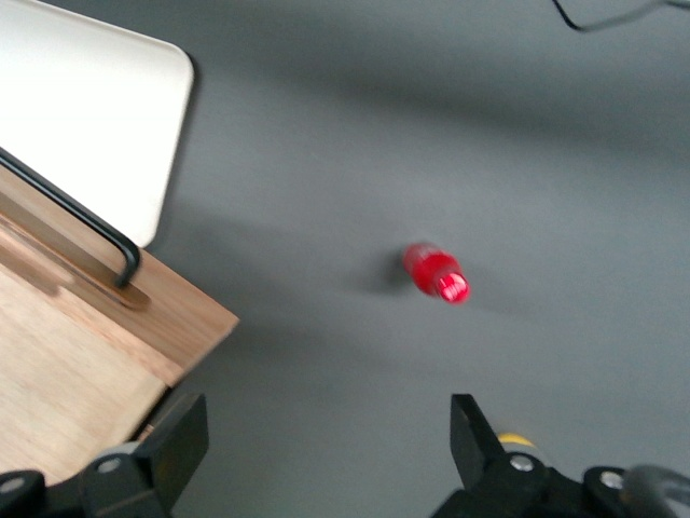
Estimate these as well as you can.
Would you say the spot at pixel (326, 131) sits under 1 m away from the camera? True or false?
True.

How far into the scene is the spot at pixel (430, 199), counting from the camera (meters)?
Approximately 0.564 m.

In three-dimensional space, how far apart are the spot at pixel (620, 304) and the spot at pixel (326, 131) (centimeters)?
Approximately 48.2 cm.

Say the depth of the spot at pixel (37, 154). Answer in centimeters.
Approximately 53.8 cm.

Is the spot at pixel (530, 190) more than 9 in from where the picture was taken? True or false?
True.

